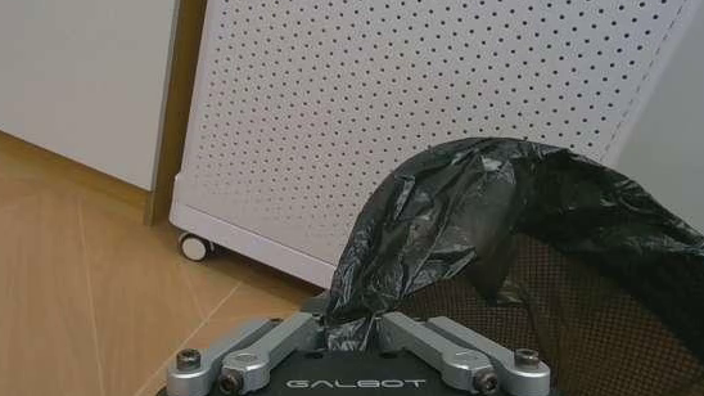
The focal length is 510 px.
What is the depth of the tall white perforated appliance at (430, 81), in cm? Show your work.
Physical span ≈ 56.5 cm
Opposite edges: (195, 81), (655, 81)
Apparent span = 655 − 195 = 460 px
Distance = focal length × physical span / apparent span = 510 × 56.5 / 460 = 62.6 cm
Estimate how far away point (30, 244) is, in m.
0.76
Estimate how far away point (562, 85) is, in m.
0.56
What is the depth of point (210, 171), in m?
0.76
